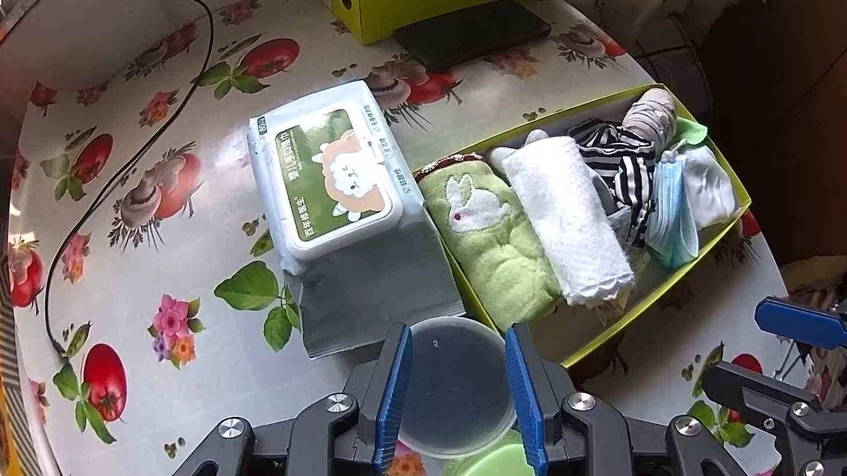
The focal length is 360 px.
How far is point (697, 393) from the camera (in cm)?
22.5
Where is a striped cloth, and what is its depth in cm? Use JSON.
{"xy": [619, 154], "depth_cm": 24.3}
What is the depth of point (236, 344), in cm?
20.8
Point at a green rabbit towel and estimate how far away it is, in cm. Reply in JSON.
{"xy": [482, 223], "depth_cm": 21.0}
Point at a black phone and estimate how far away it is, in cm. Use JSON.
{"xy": [446, 41], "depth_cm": 32.0}
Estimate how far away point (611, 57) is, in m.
0.35
